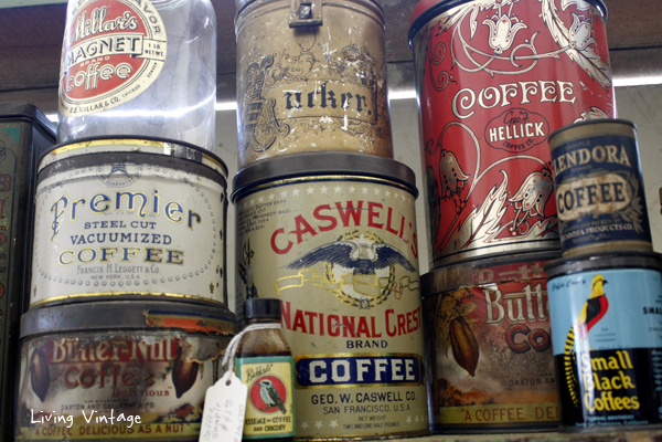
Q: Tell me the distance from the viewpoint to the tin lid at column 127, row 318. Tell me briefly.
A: Estimated at 26.1 in.
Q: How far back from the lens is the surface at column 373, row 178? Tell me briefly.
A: Depth: 29.8 in.
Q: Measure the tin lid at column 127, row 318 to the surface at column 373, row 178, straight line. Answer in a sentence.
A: It's about 8.1 in.
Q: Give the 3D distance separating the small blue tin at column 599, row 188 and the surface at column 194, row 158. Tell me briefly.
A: Just about 10.5 in.
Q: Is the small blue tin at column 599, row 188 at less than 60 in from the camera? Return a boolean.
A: True
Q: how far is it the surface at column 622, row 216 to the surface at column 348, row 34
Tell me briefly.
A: Around 10.4 in.
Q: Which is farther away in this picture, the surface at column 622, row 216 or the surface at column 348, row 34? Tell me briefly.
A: the surface at column 348, row 34
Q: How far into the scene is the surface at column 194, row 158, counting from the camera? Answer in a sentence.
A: I'd say 28.2 in.
